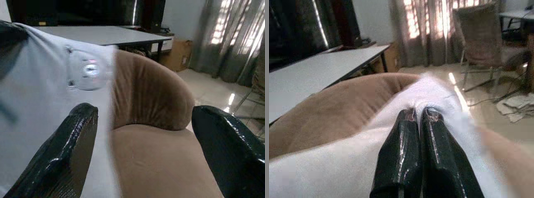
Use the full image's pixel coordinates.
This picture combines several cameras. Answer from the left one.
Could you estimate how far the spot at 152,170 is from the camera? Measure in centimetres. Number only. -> 53.3
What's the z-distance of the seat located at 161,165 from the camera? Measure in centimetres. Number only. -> 55.6
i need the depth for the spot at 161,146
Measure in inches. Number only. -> 25.6
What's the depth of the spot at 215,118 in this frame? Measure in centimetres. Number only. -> 8.0
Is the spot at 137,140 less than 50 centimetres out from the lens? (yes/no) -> no
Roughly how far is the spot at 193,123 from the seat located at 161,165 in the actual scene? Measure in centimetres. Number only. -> 49.8
